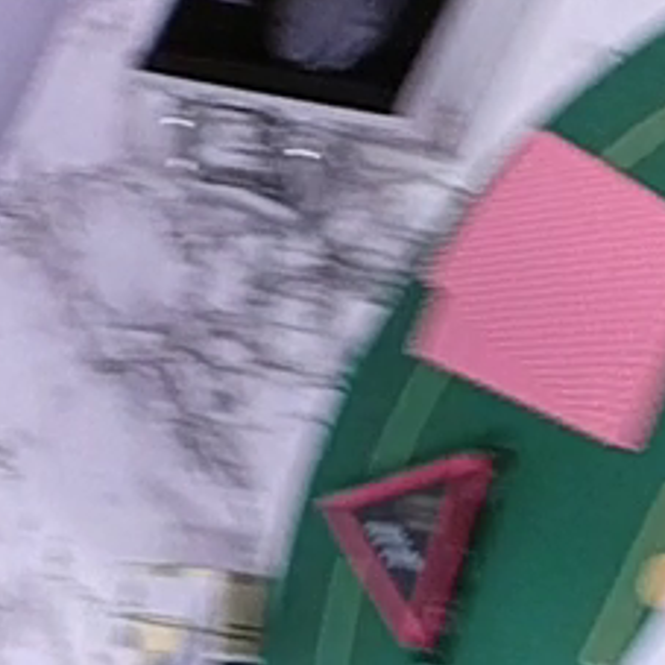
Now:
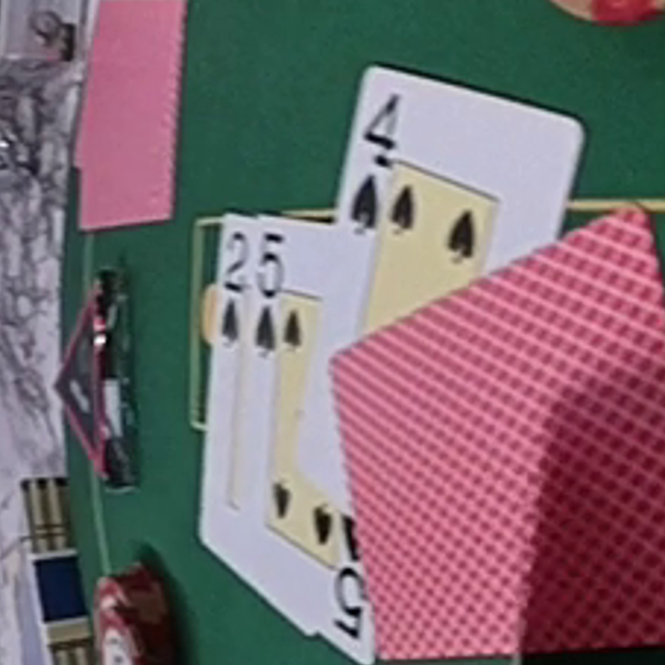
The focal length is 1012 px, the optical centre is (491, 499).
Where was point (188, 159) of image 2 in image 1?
out of view
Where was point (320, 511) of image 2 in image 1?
out of view
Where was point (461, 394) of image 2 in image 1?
out of view
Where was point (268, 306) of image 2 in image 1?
out of view
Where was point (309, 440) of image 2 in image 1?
out of view
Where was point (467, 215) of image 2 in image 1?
out of view
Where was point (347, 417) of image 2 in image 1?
out of view
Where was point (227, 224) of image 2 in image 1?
out of view
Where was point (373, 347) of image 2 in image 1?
out of view
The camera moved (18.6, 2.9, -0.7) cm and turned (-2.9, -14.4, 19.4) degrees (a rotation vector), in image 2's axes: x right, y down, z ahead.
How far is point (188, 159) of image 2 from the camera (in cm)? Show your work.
Match in image 1: out of view, so can't triangulate
Depth by eye ≈ 25.7 cm
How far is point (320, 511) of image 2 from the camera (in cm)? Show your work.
Match in image 1: out of view, so can't triangulate
Depth by eye ≈ 21.7 cm
